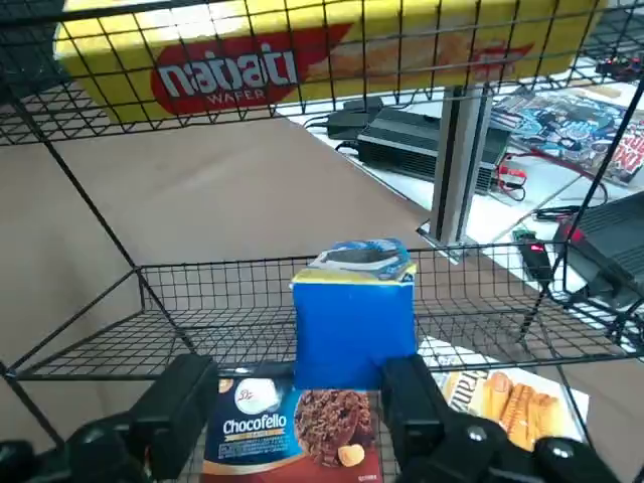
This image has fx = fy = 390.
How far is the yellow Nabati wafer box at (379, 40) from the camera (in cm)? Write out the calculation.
Actual span: about 19.0 cm
Endpoints: (68, 72), (598, 19)
Apparent span = sqrt((598 - 68)^2 + (72 - 19)^2) = 533 px
Depth = focal length * actual span / apparent span = 390 * 19.0 / 533 = 13.9 cm
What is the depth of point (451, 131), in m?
0.441
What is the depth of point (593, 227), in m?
0.500
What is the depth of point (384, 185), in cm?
68.7
